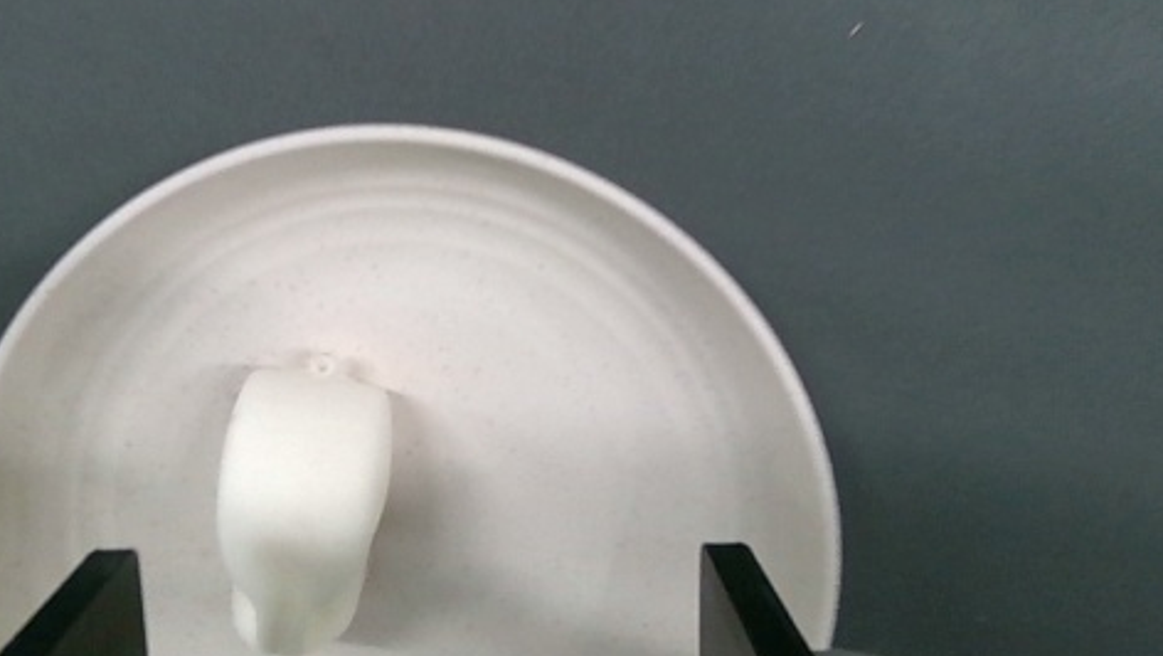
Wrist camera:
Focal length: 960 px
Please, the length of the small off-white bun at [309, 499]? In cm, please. 6.6
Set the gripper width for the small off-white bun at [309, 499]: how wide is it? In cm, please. 3.6
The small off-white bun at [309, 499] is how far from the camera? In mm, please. 206
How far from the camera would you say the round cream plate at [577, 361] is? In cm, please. 22.4
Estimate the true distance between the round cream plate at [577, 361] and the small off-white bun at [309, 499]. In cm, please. 6.8
